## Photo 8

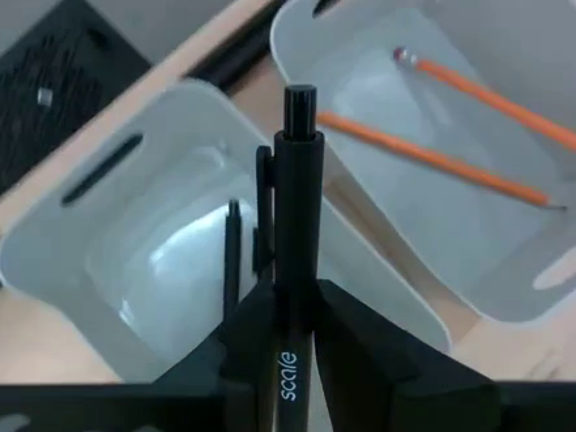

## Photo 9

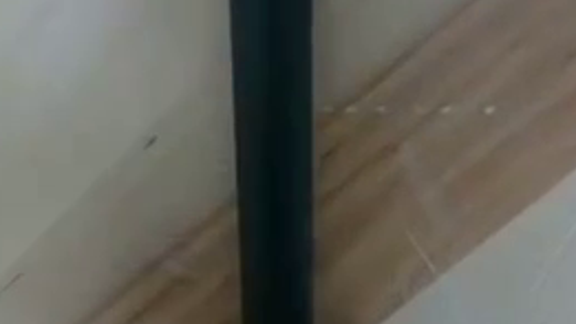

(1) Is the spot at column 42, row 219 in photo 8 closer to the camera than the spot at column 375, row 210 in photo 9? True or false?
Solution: False
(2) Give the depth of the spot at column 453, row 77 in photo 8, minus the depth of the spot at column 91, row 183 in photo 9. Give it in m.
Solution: 0.191 metres
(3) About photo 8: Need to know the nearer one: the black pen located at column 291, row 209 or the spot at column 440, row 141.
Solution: The black pen located at column 291, row 209
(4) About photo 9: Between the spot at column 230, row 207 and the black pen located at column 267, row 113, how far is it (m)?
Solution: 0.015 metres
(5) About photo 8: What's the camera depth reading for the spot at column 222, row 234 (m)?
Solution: 0.275 metres
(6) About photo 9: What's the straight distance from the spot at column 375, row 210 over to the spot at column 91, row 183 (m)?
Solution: 0.039 metres
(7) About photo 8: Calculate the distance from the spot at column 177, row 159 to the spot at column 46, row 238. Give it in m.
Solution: 0.096 metres
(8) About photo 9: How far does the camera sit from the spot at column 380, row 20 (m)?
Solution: 0.094 metres
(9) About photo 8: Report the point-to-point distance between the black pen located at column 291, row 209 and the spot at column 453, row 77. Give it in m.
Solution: 0.240 metres
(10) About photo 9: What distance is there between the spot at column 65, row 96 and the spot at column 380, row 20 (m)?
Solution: 0.041 metres
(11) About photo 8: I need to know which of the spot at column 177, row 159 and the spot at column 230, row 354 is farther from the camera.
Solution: The spot at column 177, row 159
